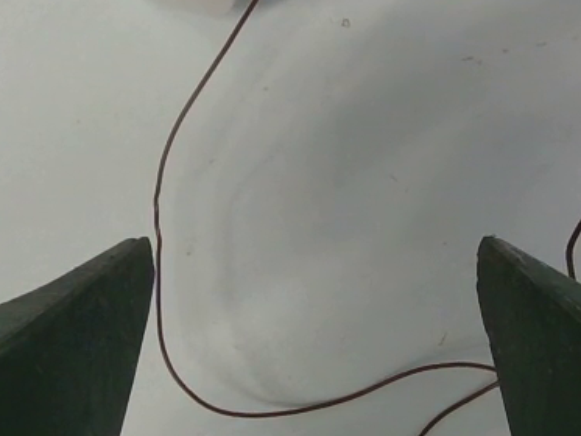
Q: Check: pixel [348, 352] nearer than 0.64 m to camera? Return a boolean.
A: True
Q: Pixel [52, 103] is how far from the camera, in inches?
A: Approx. 11.7 in.
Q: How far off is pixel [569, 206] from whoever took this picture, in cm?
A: Approx. 24.6 cm.
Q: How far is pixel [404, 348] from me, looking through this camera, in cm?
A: Approx. 25.5 cm.
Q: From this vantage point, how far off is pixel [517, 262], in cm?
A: Approx. 12.0 cm.
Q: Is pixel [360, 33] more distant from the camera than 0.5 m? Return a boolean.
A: False
